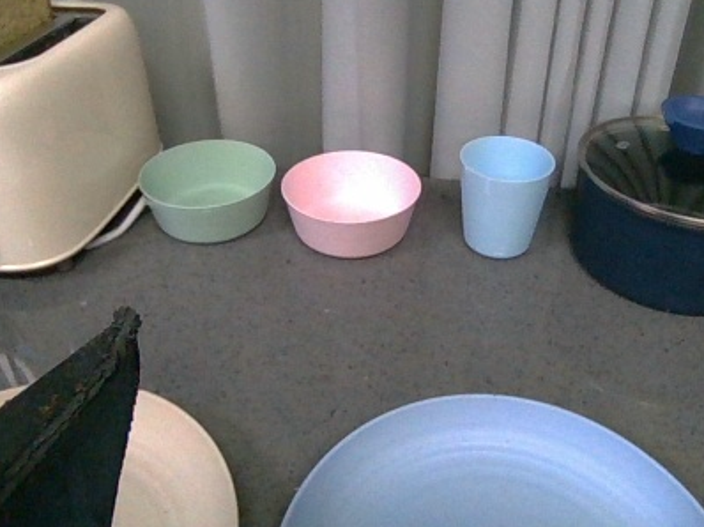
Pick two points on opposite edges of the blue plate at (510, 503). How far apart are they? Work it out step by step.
True size ≈ 20.6 cm
Opposite edges: (294, 497), (694, 497)
Size in pixels = 694 - 294 = 400 px
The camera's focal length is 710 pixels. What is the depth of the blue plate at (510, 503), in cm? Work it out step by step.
Distance from the camera = focal length × true size / size in pixels = 710 × 20.6 / 400 = 36.6 cm
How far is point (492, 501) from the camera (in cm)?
38.3
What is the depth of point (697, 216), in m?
0.483
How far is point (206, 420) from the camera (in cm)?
43.5
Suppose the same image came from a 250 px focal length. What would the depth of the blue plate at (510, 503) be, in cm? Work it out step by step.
Distance from the camera = focal length × true size / size in pixels = 250 × 20.6 / 400 = 12.9 cm
